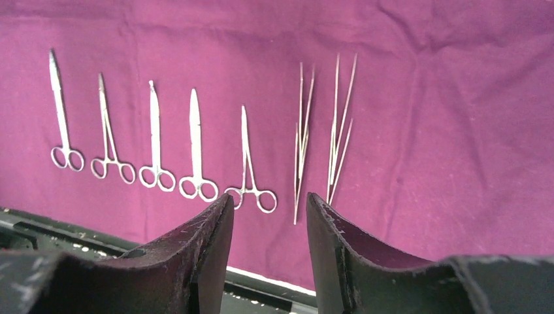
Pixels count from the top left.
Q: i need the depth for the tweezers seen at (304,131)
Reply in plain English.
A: The estimated depth of the tweezers seen at (304,131) from the camera is 29.4 cm.
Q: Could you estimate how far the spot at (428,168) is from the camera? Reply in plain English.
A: The spot at (428,168) is at a depth of 27.5 cm.
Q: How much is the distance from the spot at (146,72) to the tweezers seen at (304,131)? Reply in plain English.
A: Measured in 3D, the distance from the spot at (146,72) to the tweezers seen at (304,131) is 19.2 cm.
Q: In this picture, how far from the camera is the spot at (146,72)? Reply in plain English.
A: Looking through the camera, the spot at (146,72) is about 31.9 cm away.
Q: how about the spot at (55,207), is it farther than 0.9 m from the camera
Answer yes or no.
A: No
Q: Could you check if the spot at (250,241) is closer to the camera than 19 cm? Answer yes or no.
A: No
